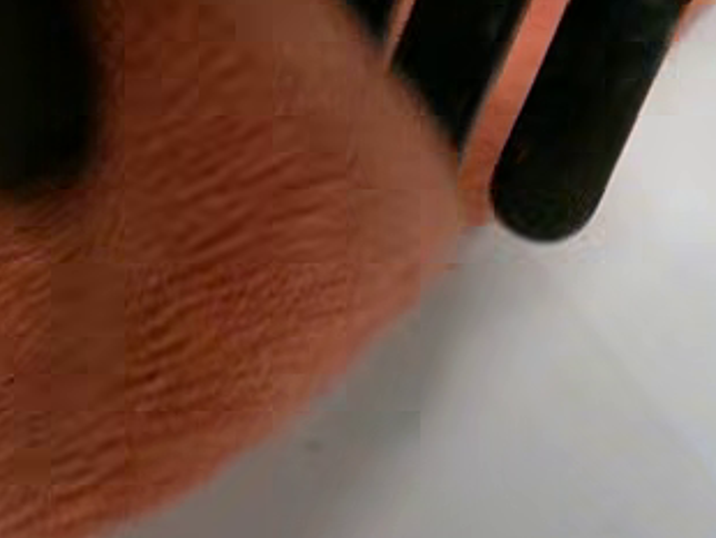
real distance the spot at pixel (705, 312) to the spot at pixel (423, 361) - 8 cm
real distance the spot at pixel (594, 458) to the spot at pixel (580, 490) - 1 cm
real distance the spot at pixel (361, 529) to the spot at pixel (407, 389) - 3 cm
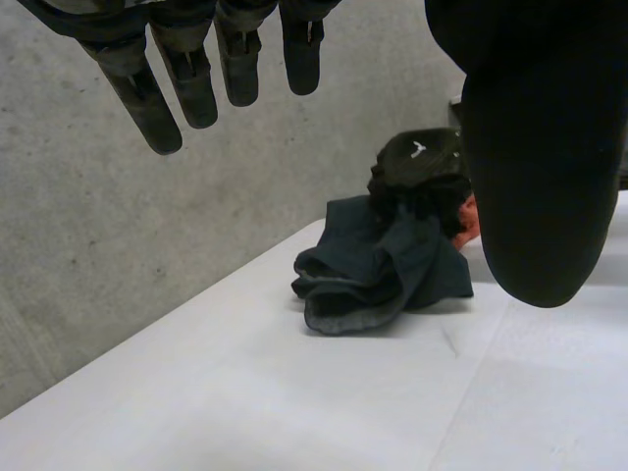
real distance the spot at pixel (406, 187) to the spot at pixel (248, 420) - 28 cm
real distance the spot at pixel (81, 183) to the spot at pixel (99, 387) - 31 cm
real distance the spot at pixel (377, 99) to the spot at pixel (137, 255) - 88 cm
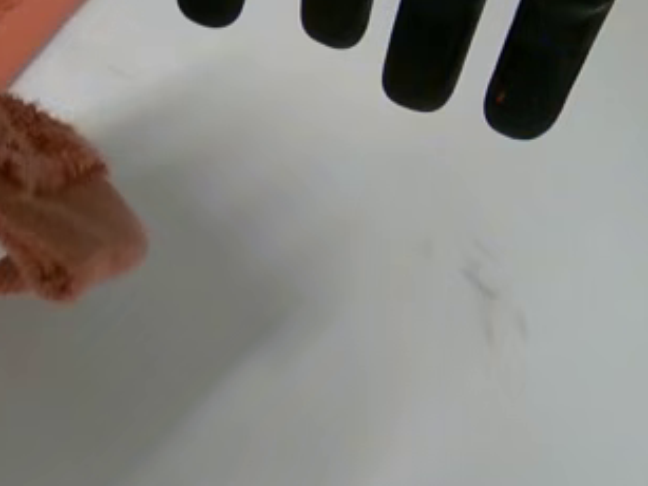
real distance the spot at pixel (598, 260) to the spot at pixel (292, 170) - 16 cm
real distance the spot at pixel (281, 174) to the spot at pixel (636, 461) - 18 cm
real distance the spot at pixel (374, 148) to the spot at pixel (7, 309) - 17 cm
